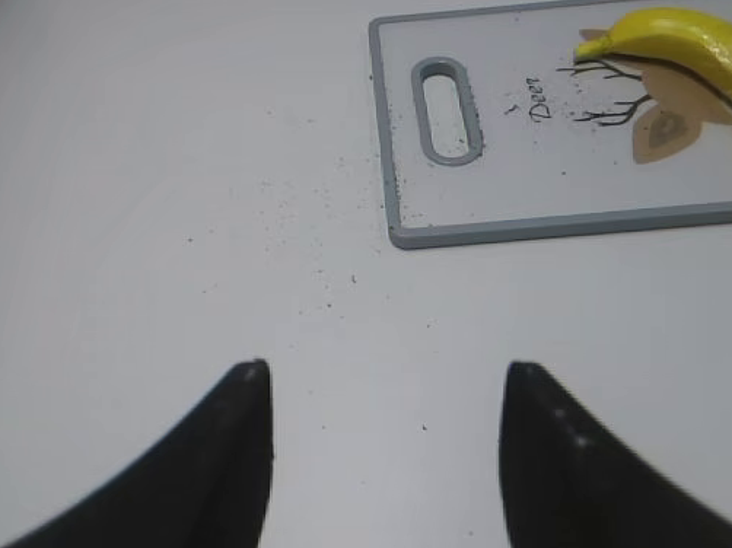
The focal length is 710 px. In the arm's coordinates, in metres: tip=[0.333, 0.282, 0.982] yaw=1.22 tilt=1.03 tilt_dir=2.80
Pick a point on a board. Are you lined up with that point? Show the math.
Board: pixel (406, 131)
Going straight down, the gripper lands: below the picture
Offset right in the picture ≈ 0.016 m
Offset up in the picture ≈ 0.297 m
Picture right, in the arm's axes = (cos(yaw), sin(yaw)) = (cos(1.22), sin(1.22)) = (0.344, 0.939)
Picture up, in the arm's axes = (-sin(yaw), cos(yaw)) = (-0.939, 0.344)
Move = offset right × picture right + offset up × picture up = 0.016 × (0.344, 0.939) + 0.297 × (-0.939, 0.344) = (-0.273, 0.117) m
New position = tip + move = (0.333, 0.282) + (-0.273, 0.117) = (0.060, 0.399) m
Length of the move = √((-0.273)² + 0.117²) = 0.297 m
Lined up (within 0.02 m)? 0.297 ≥ 0.02, so no
